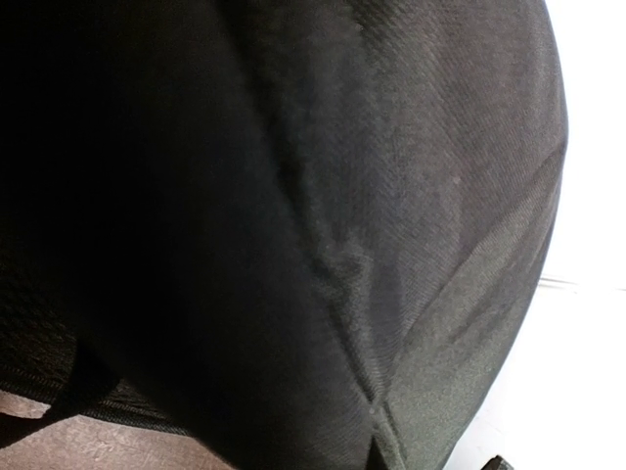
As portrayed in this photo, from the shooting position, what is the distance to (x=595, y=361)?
61.2 centimetres

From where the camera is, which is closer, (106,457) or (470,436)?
(106,457)

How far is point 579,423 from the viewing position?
549 mm

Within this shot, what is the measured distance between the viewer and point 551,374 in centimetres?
65.8

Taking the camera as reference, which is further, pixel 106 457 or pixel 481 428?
pixel 481 428

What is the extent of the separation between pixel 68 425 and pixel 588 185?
2.622 ft

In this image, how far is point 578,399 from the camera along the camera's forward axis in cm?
58.4

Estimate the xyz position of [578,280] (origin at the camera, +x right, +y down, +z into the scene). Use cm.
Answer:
(73.1, 10.1, 73.6)

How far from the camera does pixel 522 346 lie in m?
0.740

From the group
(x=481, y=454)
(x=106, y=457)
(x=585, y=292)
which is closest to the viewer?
(x=106, y=457)

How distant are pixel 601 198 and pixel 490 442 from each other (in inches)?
24.36

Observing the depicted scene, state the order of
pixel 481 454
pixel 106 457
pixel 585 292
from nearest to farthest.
1. pixel 106 457
2. pixel 481 454
3. pixel 585 292

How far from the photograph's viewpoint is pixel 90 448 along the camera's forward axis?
10.0cm

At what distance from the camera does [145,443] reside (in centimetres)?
12.3

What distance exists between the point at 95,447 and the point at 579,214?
33.12 inches

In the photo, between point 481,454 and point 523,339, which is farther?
point 523,339

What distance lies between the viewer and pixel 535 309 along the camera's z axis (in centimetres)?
77.7

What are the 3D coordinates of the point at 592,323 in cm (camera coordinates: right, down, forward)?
(73.8, 21.4, 67.0)

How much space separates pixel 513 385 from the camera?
694 mm

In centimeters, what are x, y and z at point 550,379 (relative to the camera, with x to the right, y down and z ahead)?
(58.3, 34.2, 65.2)

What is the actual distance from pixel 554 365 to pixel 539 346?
0.070 metres

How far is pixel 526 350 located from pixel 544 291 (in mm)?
184

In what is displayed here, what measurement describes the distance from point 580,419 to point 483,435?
0.842ft
